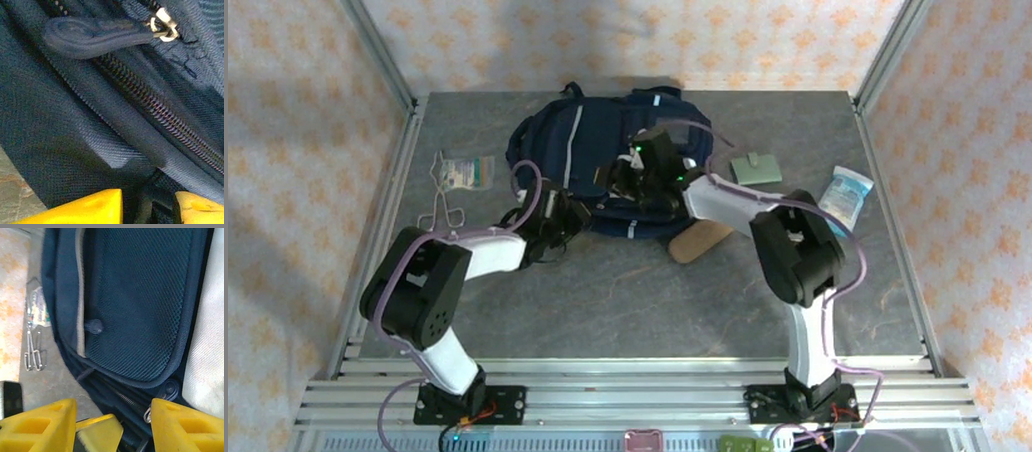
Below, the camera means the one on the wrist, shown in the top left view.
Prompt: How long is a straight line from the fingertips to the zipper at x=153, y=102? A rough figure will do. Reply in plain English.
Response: Distance from the claw tips to the zipper at x=153, y=102 is estimated at 0.04 m.

